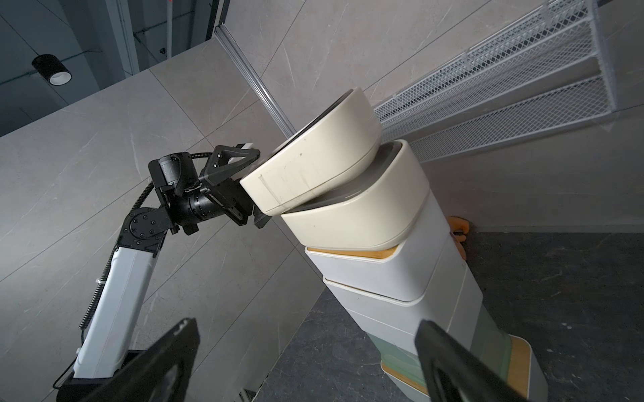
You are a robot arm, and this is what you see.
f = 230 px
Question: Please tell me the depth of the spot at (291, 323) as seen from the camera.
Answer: about 863 millimetres

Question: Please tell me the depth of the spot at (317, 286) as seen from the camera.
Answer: about 936 millimetres

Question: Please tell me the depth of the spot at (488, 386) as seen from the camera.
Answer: about 61 millimetres

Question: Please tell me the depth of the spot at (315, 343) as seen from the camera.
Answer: about 705 millimetres

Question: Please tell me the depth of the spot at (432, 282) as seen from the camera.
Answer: about 255 millimetres

